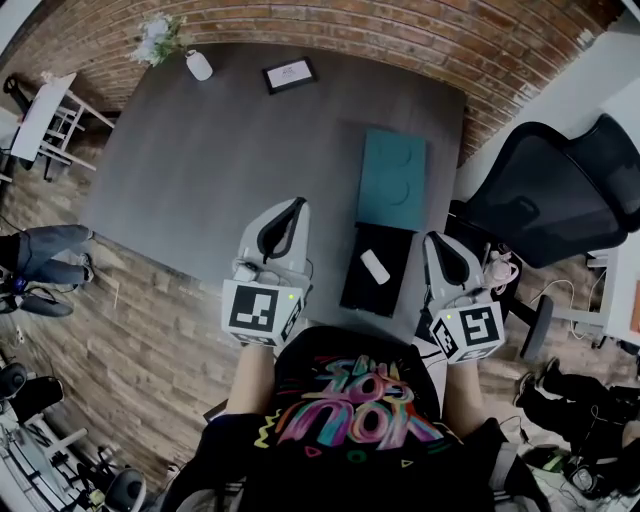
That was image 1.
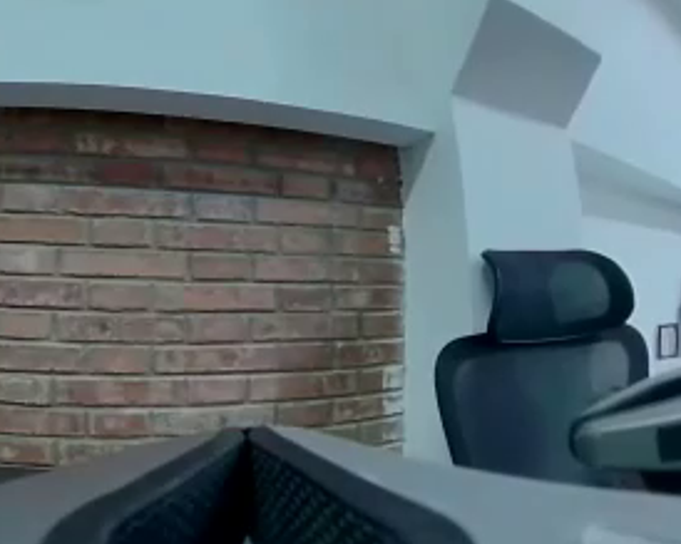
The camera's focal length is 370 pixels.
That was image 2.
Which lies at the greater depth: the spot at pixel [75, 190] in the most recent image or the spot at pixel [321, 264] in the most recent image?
The spot at pixel [321, 264] in the most recent image.
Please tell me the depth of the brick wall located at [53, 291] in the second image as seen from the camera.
525 millimetres.
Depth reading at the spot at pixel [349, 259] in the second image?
802 millimetres.
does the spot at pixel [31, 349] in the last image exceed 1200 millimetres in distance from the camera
No.
